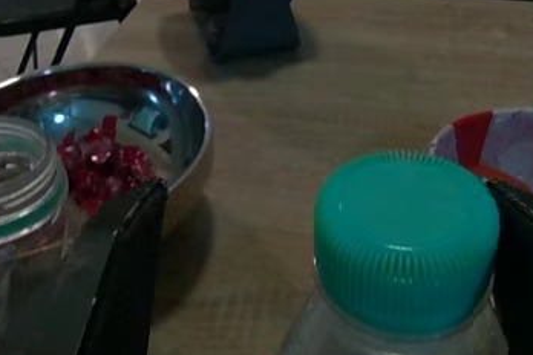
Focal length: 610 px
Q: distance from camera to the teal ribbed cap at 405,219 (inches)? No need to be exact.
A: It's roughly 4 inches from the lens.
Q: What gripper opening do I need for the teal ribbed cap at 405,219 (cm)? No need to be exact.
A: Best guess: 3 centimeters.
